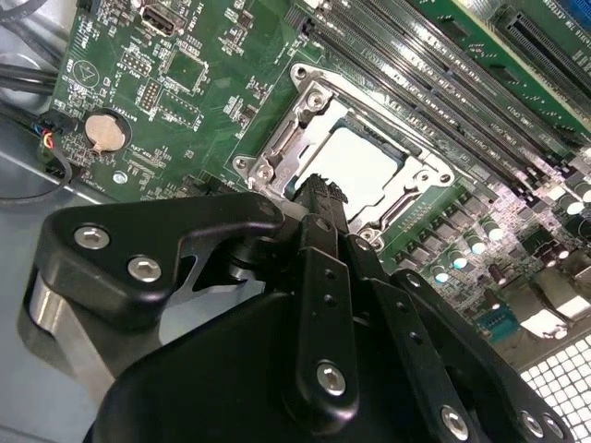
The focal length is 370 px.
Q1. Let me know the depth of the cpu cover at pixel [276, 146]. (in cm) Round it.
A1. 18 cm

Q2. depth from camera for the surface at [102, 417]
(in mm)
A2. 51 mm

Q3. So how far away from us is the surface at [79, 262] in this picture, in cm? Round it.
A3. 6 cm

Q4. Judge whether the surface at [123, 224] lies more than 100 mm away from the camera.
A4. no

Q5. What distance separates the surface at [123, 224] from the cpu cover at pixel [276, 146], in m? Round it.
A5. 0.12 m

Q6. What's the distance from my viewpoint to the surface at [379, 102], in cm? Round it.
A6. 17 cm

